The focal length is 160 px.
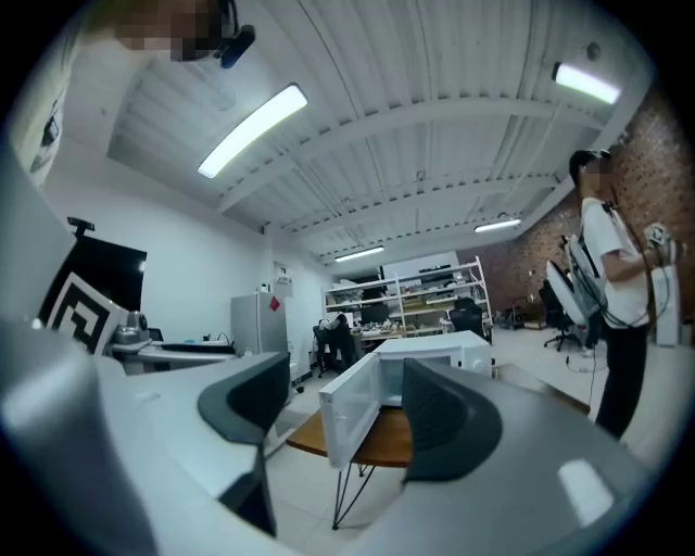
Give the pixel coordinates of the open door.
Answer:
(351,418)

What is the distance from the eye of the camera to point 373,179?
2.77m

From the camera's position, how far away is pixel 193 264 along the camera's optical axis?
79.26 inches

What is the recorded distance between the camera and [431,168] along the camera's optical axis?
8.320ft

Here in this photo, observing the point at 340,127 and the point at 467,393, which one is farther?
the point at 340,127

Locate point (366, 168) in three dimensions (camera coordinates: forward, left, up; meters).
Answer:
(2.542, -0.352, 1.682)

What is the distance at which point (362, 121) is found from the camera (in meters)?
1.73

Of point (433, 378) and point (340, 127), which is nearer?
point (433, 378)

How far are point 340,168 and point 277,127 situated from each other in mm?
1177

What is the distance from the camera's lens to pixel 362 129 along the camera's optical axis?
5.819ft

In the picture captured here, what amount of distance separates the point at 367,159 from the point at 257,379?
2947mm

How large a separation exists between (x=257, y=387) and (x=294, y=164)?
100.43 inches

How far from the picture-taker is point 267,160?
210.0cm

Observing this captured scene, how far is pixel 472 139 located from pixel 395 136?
137.3 centimetres

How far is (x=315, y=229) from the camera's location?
151.20 inches

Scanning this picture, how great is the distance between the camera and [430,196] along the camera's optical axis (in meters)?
3.11

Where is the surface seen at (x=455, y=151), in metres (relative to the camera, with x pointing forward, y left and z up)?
(2.152, -1.881, 1.992)
